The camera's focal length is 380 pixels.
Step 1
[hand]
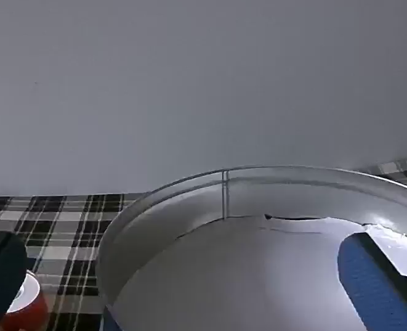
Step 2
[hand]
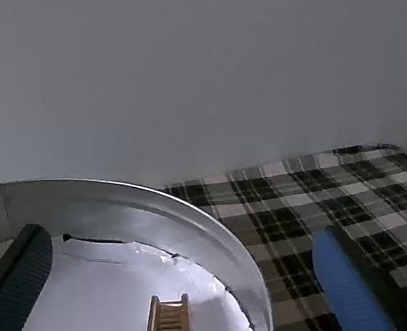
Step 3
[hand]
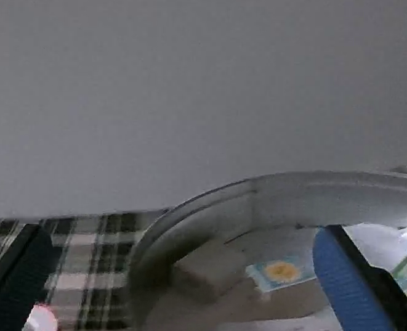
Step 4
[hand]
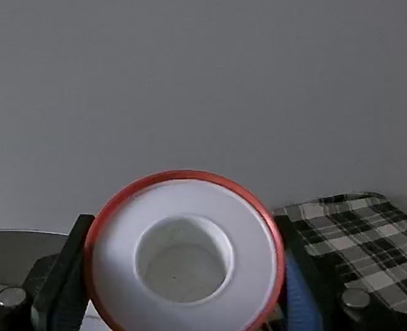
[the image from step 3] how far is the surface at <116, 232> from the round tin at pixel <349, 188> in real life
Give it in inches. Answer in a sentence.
My estimate is 9.0 inches.
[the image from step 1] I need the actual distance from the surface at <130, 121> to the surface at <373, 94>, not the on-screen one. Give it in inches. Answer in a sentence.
The distance is about 12.4 inches.
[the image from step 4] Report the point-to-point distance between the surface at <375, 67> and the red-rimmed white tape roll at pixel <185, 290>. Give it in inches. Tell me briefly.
Straight line: 15.8 inches.
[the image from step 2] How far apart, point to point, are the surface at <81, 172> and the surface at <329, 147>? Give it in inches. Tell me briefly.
Close to 11.7 inches.
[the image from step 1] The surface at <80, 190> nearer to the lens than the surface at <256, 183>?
no
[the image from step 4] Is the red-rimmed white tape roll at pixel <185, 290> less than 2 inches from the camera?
no
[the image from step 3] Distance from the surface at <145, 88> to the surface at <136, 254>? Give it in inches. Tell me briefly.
7.9 inches
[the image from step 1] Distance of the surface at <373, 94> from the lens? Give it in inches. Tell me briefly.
18.2 inches.
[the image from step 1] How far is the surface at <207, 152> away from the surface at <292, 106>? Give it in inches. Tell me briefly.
roughly 4.6 inches
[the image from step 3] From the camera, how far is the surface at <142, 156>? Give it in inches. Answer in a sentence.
That's 15.8 inches.
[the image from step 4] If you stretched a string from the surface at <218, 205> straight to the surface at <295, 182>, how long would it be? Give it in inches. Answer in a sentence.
I get 13.4 inches.
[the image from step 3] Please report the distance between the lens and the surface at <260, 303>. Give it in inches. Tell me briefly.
About 8.9 inches from the camera.
